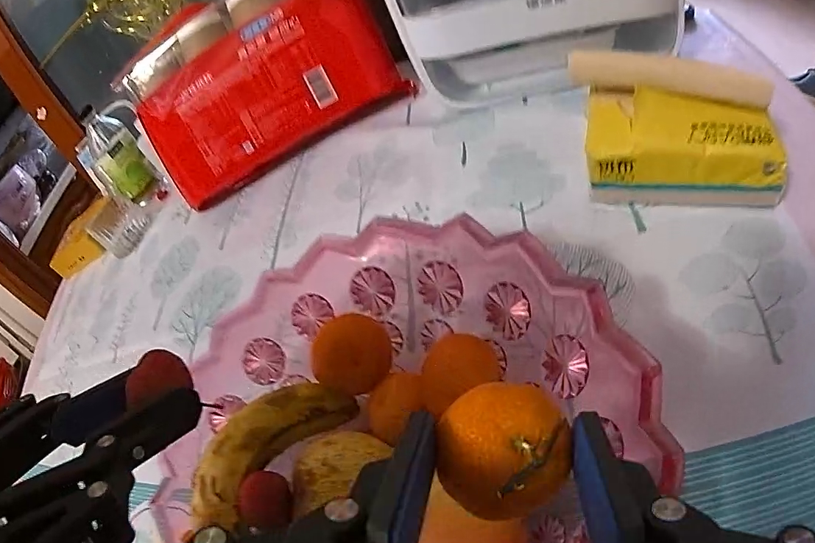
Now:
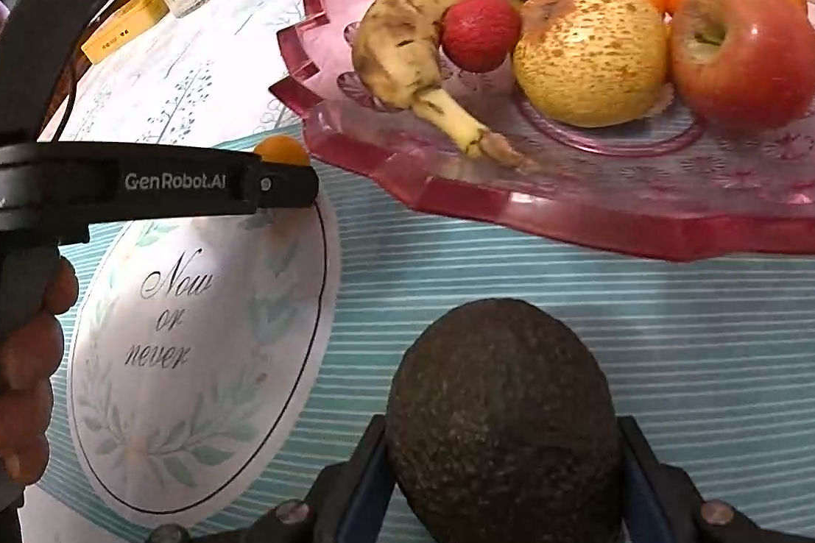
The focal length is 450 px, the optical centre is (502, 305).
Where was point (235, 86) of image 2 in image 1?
hidden
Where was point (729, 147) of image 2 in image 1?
out of view
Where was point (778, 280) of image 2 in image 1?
out of view
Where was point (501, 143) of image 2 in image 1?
out of view
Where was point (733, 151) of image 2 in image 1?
out of view
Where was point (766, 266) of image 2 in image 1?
out of view
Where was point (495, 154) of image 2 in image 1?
out of view
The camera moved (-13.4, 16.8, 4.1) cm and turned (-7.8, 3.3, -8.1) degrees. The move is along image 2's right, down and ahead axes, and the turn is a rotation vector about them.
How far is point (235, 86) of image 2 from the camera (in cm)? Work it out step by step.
Match in image 1: hidden, so can't triangulate
Depth by eye ≈ 25.6 cm
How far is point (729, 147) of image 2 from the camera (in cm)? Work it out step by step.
Match in image 1: out of view, so can't triangulate
Depth by eye ≈ 16.4 cm
